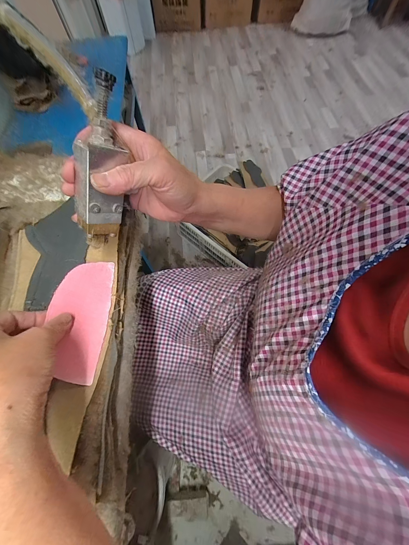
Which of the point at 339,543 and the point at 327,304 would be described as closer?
the point at 339,543

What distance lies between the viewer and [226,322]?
0.44 metres

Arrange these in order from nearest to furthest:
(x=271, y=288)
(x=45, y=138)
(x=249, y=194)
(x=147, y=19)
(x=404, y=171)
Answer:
(x=404, y=171)
(x=271, y=288)
(x=249, y=194)
(x=45, y=138)
(x=147, y=19)

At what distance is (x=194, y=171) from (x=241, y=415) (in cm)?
138.1

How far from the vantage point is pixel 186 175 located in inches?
8.64

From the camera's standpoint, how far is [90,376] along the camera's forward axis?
8.74 inches

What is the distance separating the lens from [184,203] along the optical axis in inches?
8.88

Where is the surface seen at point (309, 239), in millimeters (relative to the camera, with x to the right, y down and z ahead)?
(125, -39, 250)

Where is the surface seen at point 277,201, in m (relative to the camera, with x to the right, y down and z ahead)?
(0.108, -0.105, 0.314)

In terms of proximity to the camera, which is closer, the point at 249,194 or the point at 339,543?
the point at 339,543

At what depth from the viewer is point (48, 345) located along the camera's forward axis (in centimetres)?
17.0

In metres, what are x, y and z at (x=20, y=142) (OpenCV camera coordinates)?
(-0.577, -0.409, 0.661)

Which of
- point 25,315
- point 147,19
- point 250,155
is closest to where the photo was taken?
point 25,315

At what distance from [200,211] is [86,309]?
0.574 feet

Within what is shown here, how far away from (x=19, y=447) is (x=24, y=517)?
0.03 metres

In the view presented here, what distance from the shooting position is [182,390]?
44.7cm

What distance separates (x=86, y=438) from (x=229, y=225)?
0.28 metres

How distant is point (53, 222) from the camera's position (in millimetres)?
285

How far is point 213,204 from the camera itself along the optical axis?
0.25m

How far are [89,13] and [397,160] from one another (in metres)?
2.64

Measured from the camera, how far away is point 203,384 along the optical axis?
1.451ft

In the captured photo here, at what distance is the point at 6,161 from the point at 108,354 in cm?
44.6

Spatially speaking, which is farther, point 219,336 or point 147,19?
point 147,19
